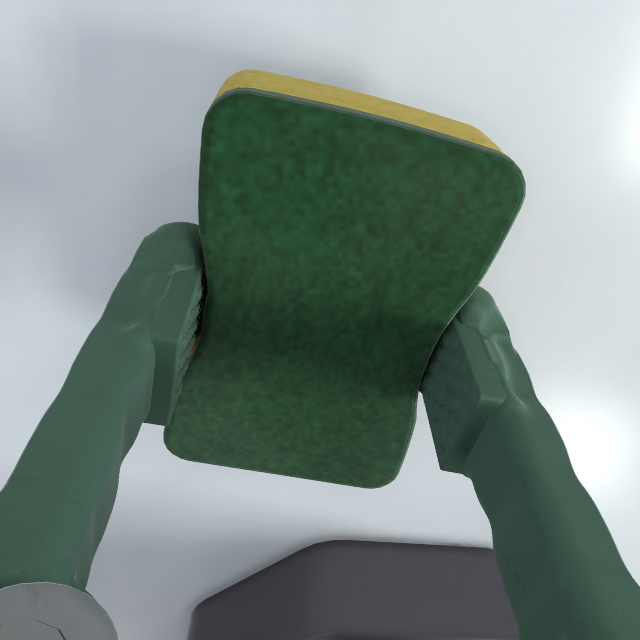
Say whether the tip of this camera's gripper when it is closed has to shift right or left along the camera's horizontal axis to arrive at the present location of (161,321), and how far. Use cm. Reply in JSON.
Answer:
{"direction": "left", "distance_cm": 2.8}

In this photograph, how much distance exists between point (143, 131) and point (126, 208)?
0.026 meters

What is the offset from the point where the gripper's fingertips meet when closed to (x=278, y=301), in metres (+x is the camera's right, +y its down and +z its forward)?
(-0.009, -0.001, -0.016)

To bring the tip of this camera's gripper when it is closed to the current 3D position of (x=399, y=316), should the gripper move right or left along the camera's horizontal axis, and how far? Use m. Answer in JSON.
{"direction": "right", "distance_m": 0.018}

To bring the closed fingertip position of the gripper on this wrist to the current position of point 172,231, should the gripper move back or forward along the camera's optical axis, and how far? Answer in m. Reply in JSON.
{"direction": "back", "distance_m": 0.018}

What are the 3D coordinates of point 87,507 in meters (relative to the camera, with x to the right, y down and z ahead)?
(-0.029, 0.023, 0.069)

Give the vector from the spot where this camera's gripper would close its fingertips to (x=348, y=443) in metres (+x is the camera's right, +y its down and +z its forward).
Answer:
(0.008, 0.035, 0.008)

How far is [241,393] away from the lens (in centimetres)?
13.4

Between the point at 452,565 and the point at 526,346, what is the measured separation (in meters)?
0.119

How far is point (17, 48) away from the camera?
150 mm

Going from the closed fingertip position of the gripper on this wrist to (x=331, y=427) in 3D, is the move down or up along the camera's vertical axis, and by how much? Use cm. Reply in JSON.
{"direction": "down", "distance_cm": 3.0}

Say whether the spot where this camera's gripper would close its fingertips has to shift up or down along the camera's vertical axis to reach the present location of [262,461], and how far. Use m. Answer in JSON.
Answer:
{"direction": "down", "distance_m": 0.040}

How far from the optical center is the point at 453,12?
14.6 centimetres

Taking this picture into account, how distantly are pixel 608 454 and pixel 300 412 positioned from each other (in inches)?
6.48

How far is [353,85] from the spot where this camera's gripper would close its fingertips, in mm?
67

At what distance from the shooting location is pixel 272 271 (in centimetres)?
11.6

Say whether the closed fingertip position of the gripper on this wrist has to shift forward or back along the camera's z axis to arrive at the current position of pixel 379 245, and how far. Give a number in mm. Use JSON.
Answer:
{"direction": "back", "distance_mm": 22}

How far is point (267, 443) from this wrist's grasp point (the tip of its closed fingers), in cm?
3.8

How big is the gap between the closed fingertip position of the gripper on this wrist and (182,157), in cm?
6.9

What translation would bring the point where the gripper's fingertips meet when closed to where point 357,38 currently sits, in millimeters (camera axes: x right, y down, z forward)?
(10, -74, 13)
